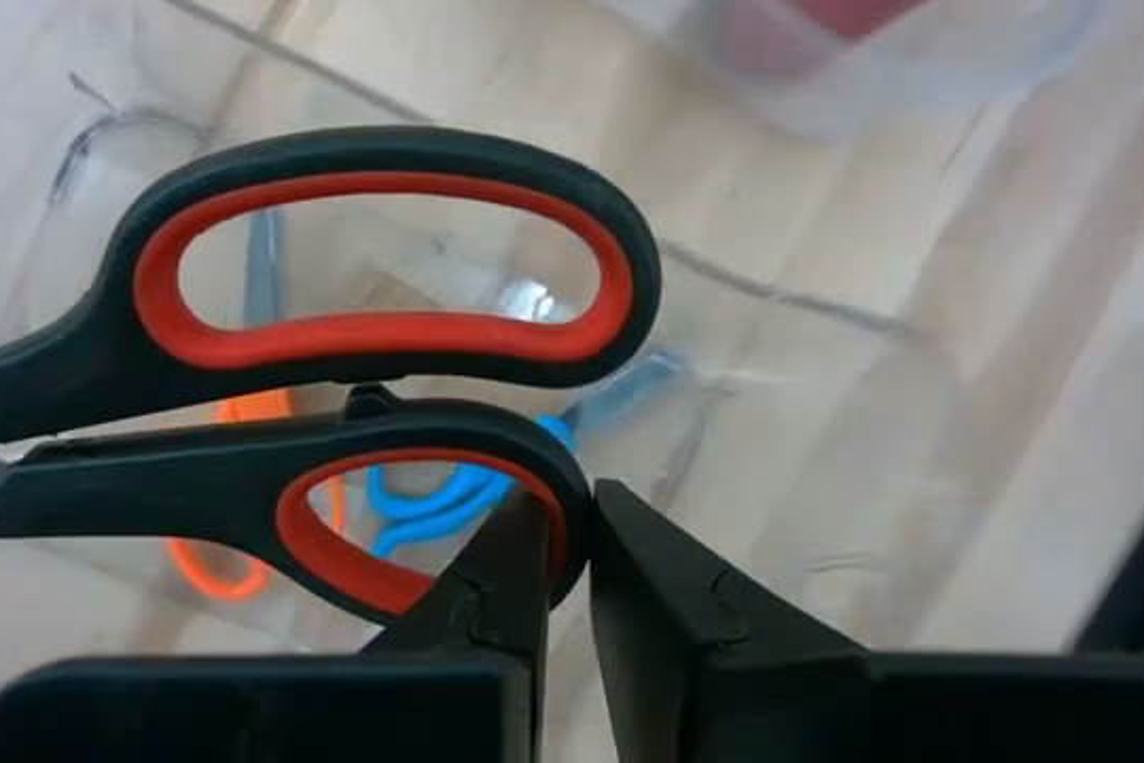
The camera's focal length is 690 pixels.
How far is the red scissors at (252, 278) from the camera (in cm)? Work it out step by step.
Real size ≈ 5.8 cm
Opposite edges: (215, 540), (273, 137)
Apparent size = sqrt((273 - 215)^2 + (540 - 137)^2) = 407 px
Distance from the camera = focal length * real size / apparent size = 690 * 5.8 / 407 = 9.8 cm
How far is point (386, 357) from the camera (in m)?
0.10
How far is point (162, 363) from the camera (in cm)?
9.6
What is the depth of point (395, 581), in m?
0.11
